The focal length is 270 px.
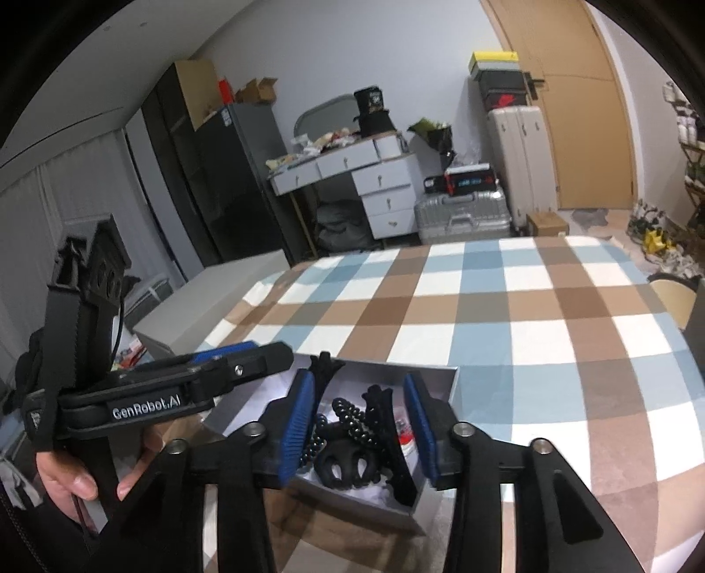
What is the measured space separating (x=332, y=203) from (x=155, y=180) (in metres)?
2.136

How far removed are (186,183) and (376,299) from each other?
2.641 metres

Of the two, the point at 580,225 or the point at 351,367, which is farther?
the point at 580,225

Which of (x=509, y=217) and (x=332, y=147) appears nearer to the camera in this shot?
(x=509, y=217)

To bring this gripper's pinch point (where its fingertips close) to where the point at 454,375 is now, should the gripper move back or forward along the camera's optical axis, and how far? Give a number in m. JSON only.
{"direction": "forward", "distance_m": 0.033}

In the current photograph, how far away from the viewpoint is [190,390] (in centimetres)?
9.6

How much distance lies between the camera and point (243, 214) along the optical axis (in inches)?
77.32

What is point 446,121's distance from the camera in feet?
4.889

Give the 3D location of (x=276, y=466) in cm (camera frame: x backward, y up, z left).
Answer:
(-6.5, -4.6, 2.4)

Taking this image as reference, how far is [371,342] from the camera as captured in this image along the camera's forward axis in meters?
0.315

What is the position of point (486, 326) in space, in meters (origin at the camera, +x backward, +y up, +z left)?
(-0.273, -0.022, -0.137)

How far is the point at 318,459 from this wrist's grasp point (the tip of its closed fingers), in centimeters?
8.8

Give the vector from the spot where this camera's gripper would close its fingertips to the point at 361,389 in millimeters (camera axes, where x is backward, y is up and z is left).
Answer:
(-81, -30, 0)

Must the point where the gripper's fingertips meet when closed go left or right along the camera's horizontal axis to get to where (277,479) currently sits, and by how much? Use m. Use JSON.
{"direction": "left", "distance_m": 0.024}

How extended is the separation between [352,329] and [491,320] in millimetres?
173

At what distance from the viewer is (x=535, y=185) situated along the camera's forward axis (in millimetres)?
1121

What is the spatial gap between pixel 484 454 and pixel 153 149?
3.368 meters

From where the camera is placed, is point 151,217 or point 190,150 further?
point 151,217

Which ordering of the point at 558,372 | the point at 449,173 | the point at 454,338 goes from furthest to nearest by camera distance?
1. the point at 449,173
2. the point at 454,338
3. the point at 558,372

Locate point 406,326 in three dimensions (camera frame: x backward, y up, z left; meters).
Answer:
(-0.320, -0.024, -0.055)

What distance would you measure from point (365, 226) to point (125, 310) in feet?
5.691

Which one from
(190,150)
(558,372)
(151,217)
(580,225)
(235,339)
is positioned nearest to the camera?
(558,372)

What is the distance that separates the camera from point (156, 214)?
2.406 meters

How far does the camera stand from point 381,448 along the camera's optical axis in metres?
0.163

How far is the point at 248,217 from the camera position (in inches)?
77.27

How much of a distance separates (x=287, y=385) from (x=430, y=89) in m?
2.001

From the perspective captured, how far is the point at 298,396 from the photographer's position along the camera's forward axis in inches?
3.91
